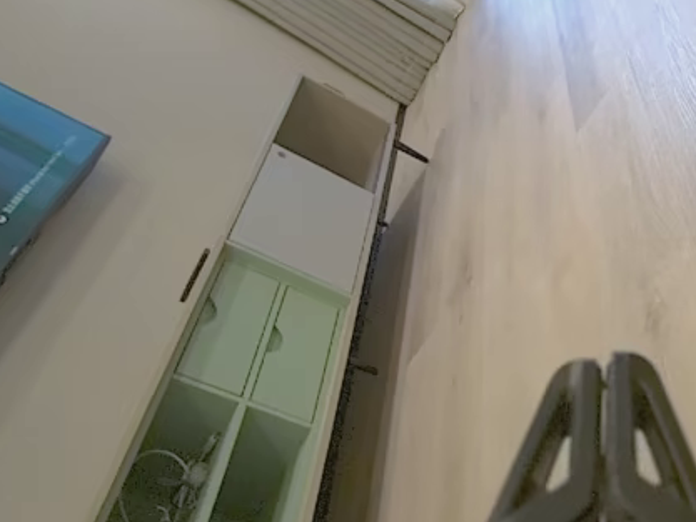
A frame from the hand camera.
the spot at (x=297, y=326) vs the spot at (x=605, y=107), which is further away I think the spot at (x=297, y=326).
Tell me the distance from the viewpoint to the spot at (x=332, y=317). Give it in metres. Somewhere near 2.02 metres.
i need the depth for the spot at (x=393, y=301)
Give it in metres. The camera is 2.45 metres from the spot at (x=393, y=301).
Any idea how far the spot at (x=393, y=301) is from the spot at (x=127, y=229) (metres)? Around 0.76 metres.
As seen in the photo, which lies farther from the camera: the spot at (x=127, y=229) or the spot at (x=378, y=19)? I think the spot at (x=378, y=19).
